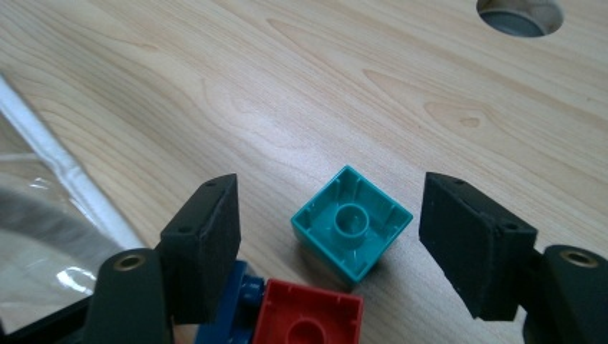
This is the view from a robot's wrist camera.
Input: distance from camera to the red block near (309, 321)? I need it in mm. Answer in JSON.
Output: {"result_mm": 98}
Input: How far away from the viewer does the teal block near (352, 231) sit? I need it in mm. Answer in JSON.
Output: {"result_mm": 115}
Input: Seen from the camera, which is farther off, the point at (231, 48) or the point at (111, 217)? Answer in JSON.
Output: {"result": "point at (231, 48)"}
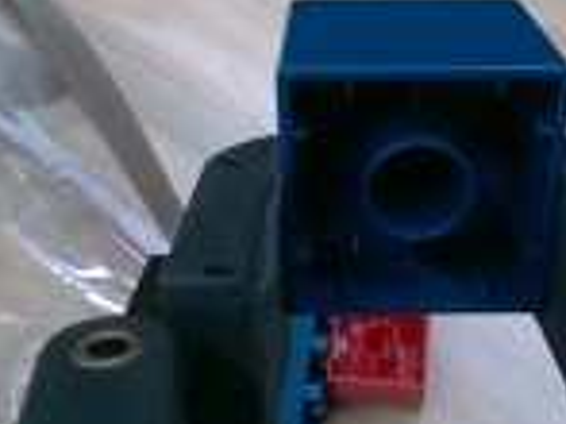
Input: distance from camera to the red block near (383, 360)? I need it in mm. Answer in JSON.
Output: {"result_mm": 273}
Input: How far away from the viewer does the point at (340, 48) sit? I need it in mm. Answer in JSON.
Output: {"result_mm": 94}
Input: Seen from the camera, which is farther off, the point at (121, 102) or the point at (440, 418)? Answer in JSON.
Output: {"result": "point at (440, 418)"}
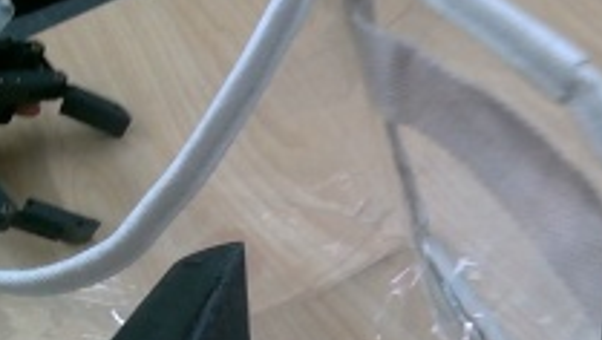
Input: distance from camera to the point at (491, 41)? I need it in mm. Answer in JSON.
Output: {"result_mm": 143}
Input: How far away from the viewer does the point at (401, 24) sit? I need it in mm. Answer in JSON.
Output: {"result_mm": 449}
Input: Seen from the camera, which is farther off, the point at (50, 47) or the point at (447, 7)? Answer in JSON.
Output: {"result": "point at (50, 47)"}
